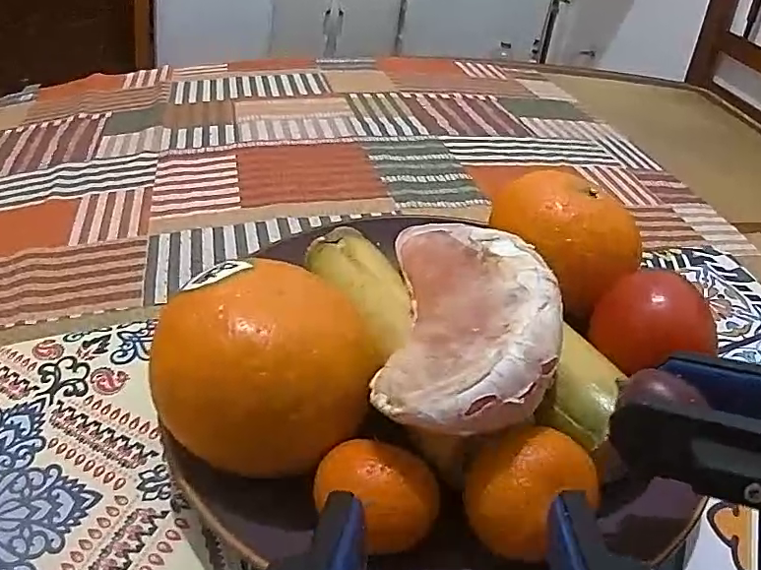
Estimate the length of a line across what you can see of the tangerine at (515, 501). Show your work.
Physical size ≈ 3.6 cm
Endpoints: (480, 543), (569, 438)
Size in the image = √((569 − 480)² + (543 − 438)²) = 138 px
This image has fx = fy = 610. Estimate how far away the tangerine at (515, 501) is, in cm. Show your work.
Distance from the camera = focal length × physical size ÷ size in the image = 610 × 3.6 ÷ 138 = 15.9 cm
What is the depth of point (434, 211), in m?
0.709
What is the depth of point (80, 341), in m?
0.222
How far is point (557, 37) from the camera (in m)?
1.964
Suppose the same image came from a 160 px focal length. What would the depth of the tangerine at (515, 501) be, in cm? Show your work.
Distance from the camera = focal length × physical size ÷ size in the image = 160 × 3.6 ÷ 138 = 4.2 cm
